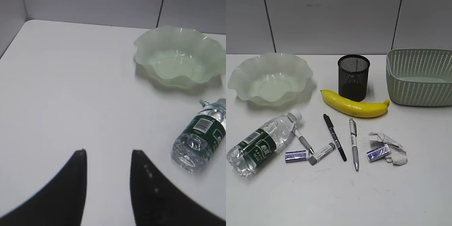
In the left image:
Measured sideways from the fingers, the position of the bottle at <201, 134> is 0.151 m to the right.
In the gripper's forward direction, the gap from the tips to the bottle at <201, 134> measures 0.229 m.
